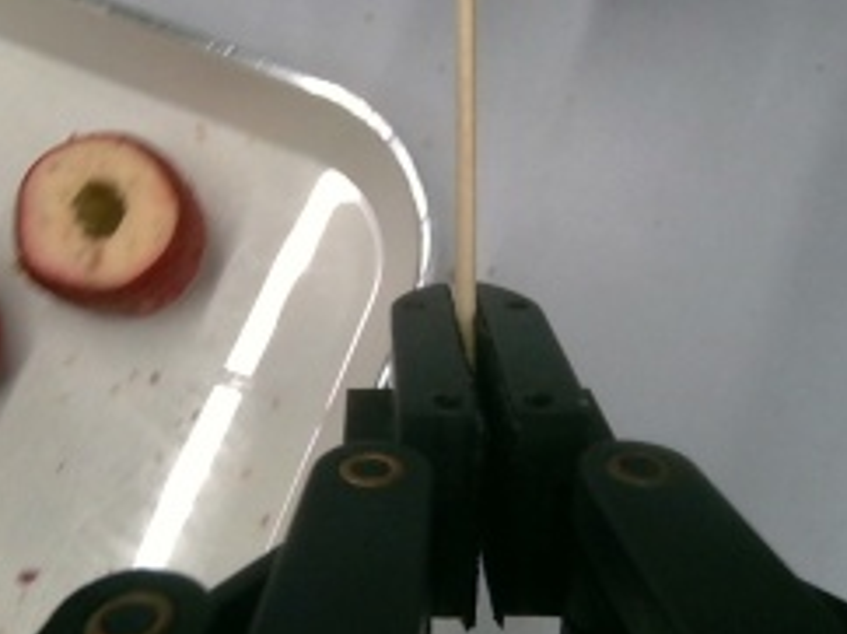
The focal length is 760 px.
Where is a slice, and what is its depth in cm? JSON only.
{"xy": [113, 232], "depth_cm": 12.5}
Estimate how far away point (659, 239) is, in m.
0.143
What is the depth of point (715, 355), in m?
0.139
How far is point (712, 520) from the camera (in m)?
0.061
